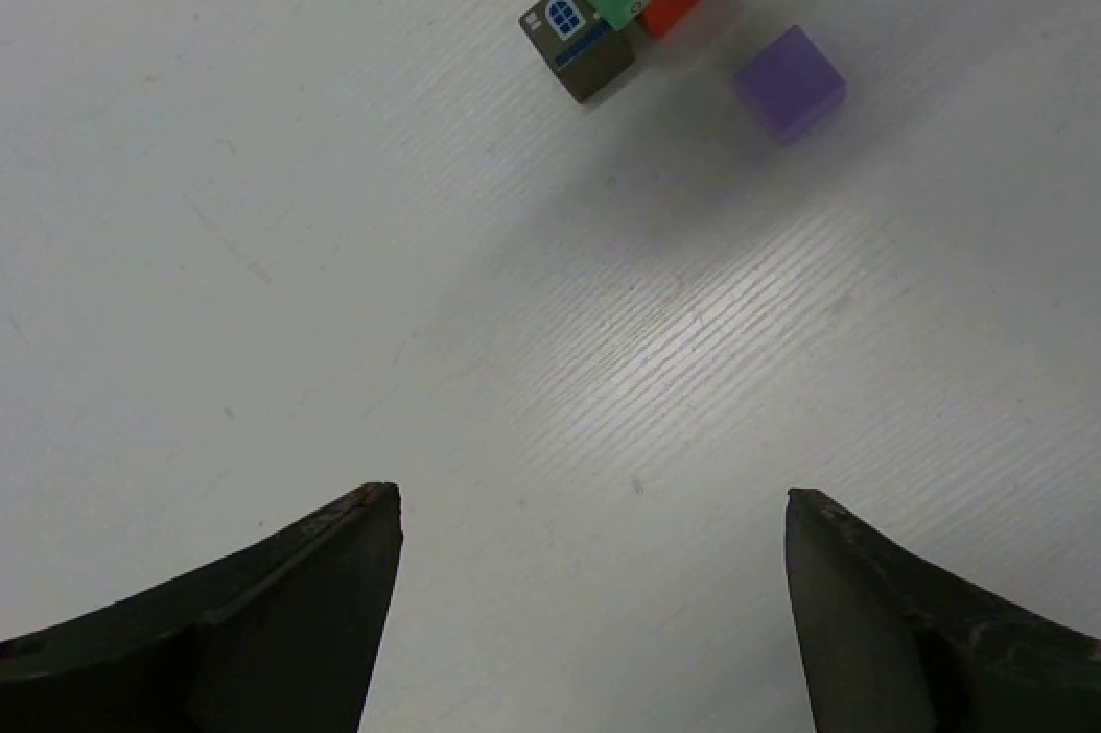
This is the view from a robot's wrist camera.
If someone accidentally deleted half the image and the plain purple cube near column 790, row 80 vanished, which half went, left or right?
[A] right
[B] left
[A] right
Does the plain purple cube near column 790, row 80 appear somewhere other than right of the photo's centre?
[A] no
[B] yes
[A] no
